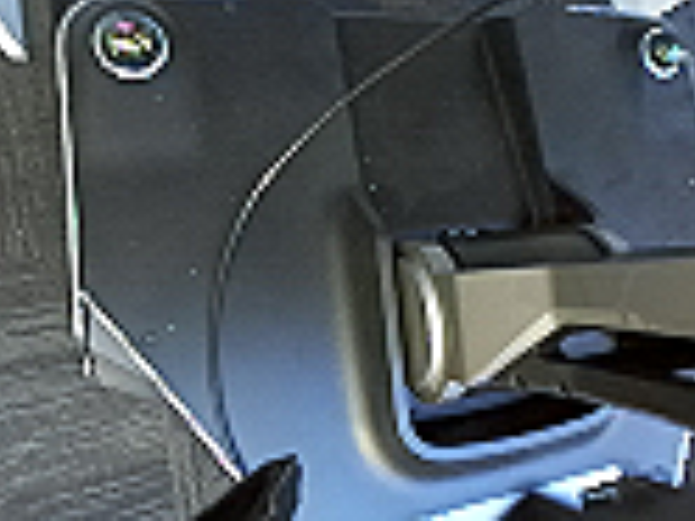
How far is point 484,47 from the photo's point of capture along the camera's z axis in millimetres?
561

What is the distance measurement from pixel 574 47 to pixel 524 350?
39.8 centimetres

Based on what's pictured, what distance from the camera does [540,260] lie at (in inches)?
14.83

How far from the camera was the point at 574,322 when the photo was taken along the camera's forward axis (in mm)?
260

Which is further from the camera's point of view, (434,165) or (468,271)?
(434,165)

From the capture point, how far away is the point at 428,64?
53.8 cm

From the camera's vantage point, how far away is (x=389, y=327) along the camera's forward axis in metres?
0.392

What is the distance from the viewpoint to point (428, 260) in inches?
14.50

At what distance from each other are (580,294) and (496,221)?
25.6 cm

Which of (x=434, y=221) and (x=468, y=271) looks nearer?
(x=468, y=271)

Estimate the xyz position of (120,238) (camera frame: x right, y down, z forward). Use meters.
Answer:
(-0.173, -0.017, 0.387)

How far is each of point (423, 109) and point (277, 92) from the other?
0.522ft

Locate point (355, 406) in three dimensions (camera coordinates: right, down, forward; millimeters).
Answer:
(7, 118, 405)

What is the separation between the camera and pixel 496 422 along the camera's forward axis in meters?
0.449

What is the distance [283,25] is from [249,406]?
33.2 cm

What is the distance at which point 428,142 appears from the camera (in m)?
0.508

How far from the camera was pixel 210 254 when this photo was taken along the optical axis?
40.1cm

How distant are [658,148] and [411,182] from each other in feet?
0.953

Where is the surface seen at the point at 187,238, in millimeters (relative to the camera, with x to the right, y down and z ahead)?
(-126, -18, 399)

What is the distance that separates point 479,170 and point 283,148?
207 millimetres
